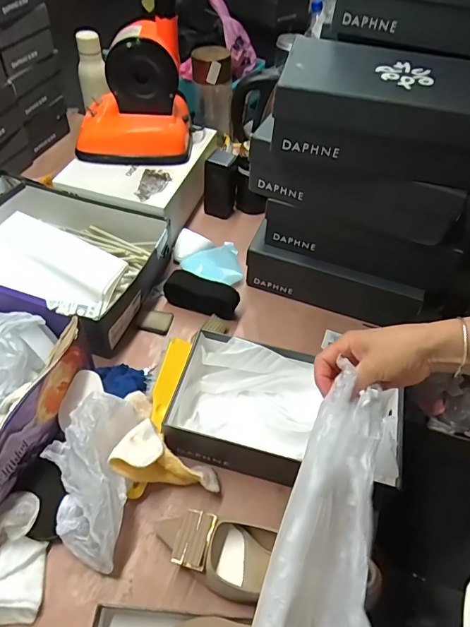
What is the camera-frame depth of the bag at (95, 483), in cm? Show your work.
Edge pixels: (103, 391), (79, 559)
Physical span across the line of sight ≈ 20.1 cm
Span in the image = √((103 - 79)² + (559 - 391)²) = 170 px
Focal length ≈ 430 px
Depth = focal length × physical span / span in the image = 430 × 20.1 / 170 = 50.8 cm
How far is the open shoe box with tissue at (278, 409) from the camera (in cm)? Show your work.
Edge pixels: (174, 392), (401, 457)
Physical span across the line of sight ≈ 32.8 cm
Span in the image = √((401 - 174)² + (457 - 392)²) = 236 px
Depth = focal length × physical span / span in the image = 430 × 32.8 / 236 = 59.8 cm
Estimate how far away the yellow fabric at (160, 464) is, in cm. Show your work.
Edge pixels: (135, 426), (219, 493)
Physical span across the line of sight ≈ 13.8 cm
Span in the image = √((219 - 135)² + (493 - 426)²) = 107 px
Depth = focal length × physical span / span in the image = 430 × 13.8 / 107 = 55.5 cm
